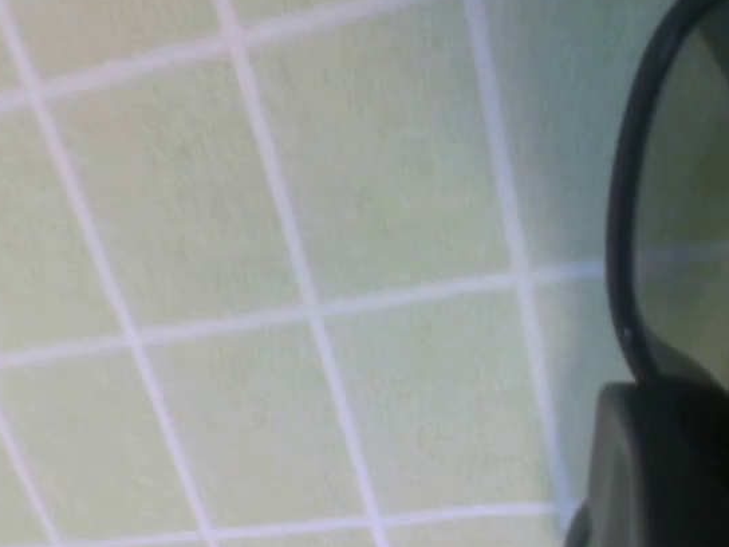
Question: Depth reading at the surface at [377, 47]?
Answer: 5.2 inches.

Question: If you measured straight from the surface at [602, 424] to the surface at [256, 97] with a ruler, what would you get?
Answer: 3.0 inches.

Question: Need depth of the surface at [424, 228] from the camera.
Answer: 5.6 inches.

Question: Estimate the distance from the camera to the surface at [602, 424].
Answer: 4.5 inches.

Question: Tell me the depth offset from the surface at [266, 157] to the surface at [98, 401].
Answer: 1.2 inches.

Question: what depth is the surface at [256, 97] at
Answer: 5.5 inches.

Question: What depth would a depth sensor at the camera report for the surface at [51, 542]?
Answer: 7.5 inches.

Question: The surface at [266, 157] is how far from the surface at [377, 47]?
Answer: 1.1 inches.

